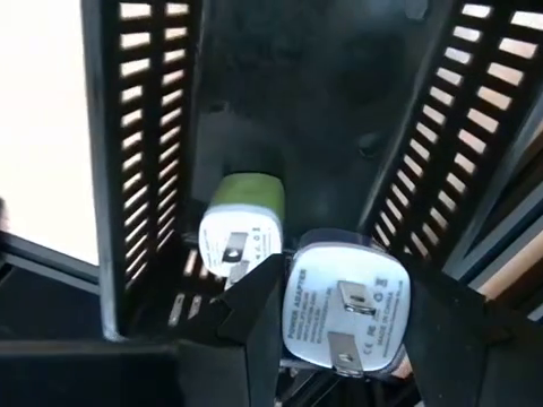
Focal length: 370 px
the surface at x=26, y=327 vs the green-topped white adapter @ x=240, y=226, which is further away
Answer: surface at x=26, y=327
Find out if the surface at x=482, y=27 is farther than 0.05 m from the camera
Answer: yes
